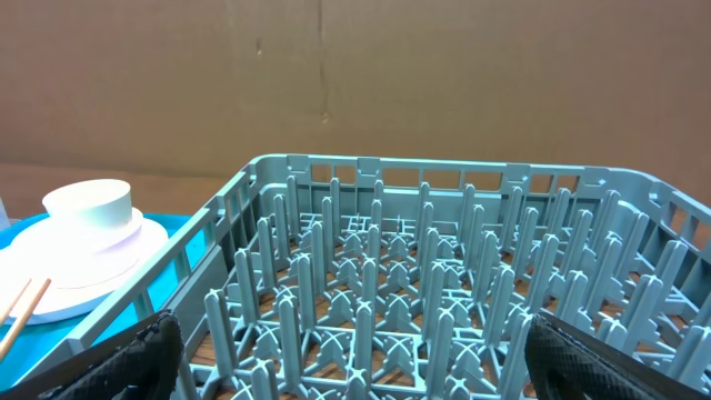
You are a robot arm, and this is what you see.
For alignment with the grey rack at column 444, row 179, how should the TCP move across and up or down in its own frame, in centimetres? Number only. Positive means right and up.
(12.3, -10.9)
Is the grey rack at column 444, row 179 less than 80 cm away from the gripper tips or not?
Yes
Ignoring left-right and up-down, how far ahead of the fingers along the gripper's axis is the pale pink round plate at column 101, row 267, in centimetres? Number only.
22.7
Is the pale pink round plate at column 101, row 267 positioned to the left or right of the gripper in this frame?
left
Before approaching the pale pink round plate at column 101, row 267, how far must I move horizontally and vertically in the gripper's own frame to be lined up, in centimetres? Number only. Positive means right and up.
(-25.6, -14.3)
